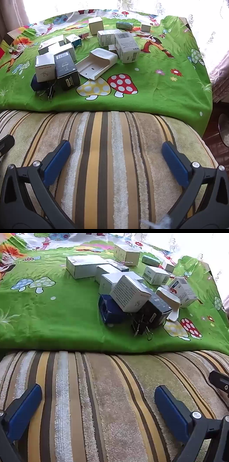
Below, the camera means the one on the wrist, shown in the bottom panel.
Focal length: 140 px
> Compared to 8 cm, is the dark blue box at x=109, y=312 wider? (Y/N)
N
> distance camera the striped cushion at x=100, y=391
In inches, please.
4.4
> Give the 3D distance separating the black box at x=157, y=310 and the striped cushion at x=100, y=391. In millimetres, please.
152
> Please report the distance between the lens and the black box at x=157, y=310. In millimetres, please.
190
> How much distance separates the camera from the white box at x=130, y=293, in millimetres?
174
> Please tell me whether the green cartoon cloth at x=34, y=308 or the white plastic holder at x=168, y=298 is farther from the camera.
white plastic holder
